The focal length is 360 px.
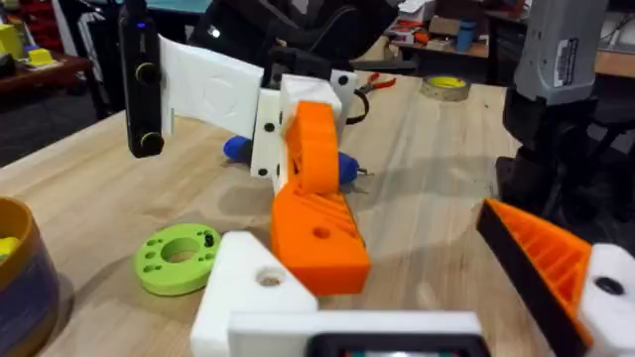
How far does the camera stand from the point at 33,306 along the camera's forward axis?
278 millimetres

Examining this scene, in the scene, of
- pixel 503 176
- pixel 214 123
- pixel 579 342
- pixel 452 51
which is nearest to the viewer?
pixel 579 342

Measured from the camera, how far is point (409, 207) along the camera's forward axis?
1.532 feet

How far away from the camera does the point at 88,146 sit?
23.52 inches

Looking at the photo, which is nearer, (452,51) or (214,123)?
(214,123)

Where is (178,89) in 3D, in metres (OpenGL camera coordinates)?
(-0.112, 0.076, -0.296)

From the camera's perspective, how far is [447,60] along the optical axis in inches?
79.54

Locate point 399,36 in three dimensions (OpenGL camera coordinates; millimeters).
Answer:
(430, 742, -1835)

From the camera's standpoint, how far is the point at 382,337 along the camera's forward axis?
103mm

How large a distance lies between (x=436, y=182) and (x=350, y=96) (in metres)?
0.302

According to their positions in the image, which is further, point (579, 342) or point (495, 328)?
point (495, 328)

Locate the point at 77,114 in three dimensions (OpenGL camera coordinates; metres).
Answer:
(-1.860, 0.532, -2.837)

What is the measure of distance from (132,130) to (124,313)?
0.546 feet

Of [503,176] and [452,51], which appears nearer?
[503,176]

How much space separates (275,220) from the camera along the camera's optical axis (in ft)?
0.544

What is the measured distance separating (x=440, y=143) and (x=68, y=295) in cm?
55.6

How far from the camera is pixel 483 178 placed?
0.526 m

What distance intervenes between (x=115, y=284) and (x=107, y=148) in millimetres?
316

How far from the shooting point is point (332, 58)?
268 millimetres

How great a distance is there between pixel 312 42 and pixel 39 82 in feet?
4.629

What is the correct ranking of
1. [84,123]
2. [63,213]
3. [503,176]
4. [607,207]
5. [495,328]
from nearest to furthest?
[495,328]
[63,213]
[503,176]
[607,207]
[84,123]

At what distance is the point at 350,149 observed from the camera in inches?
23.51

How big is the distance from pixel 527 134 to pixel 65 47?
148.74 inches
